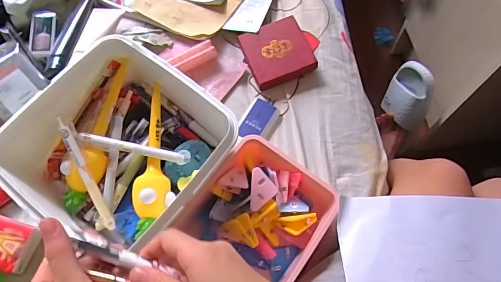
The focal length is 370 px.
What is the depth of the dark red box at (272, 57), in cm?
53.3
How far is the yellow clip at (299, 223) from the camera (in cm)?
44.6
